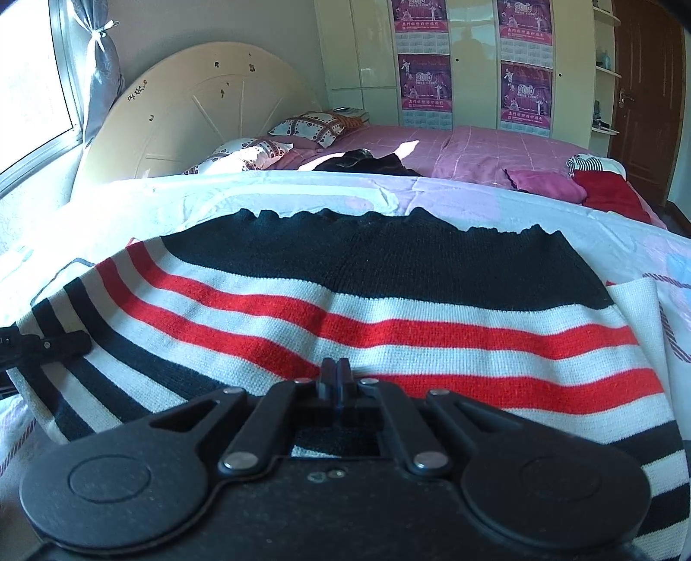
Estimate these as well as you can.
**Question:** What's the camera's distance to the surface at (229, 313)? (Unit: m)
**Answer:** 0.195

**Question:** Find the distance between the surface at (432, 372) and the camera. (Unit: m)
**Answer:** 0.142

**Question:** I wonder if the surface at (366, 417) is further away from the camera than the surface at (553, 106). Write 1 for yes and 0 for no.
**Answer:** 0

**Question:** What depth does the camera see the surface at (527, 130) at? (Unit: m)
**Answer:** 1.776

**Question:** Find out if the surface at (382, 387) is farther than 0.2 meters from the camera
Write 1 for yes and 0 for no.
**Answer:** 0

